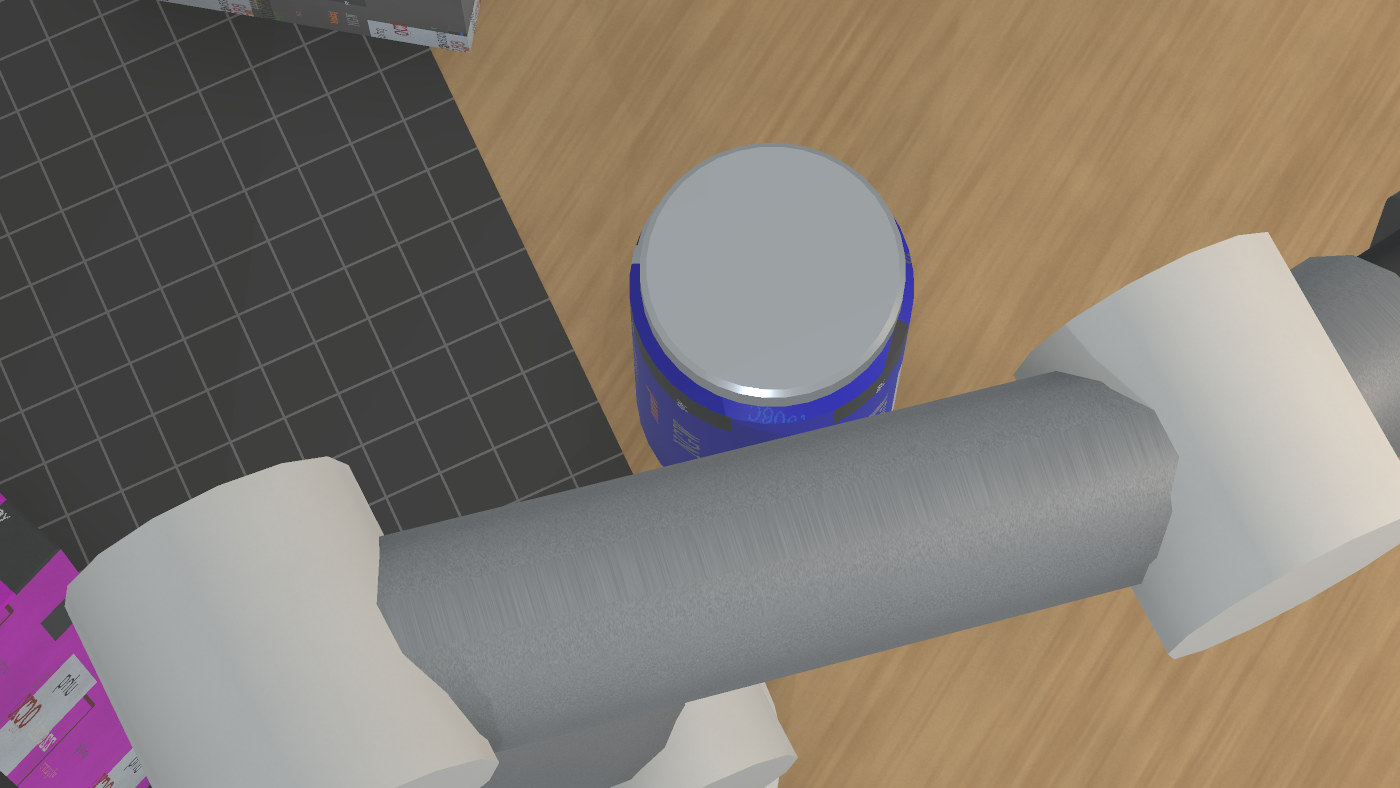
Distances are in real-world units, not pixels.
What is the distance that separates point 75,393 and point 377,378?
103 mm

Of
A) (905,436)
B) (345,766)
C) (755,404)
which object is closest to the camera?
(345,766)

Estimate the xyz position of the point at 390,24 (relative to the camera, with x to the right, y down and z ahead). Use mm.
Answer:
(-107, -128, 1350)

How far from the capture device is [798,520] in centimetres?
94.1

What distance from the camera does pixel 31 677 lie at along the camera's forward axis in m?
1.089

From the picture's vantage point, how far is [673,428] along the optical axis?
49.25 inches

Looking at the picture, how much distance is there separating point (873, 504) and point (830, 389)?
240 millimetres

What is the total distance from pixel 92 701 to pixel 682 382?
203 millimetres

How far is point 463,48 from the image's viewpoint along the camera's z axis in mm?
1360

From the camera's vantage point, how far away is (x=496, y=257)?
1346 mm

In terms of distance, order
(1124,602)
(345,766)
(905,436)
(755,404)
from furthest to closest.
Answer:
(1124,602) → (755,404) → (905,436) → (345,766)

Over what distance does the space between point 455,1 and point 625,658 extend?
0.437 meters

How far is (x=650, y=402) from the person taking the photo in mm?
1258

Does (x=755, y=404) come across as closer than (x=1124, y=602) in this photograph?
Yes

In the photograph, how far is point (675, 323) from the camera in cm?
118.1

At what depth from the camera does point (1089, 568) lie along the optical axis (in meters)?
0.965

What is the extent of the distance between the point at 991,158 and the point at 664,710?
1.024 feet

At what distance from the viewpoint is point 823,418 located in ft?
3.937

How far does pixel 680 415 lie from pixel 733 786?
131 mm

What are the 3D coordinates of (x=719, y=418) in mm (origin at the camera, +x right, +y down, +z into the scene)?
(6, 8, 1201)

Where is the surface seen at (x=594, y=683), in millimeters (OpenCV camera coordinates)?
(-25, 69, 930)

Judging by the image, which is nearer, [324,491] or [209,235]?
[324,491]
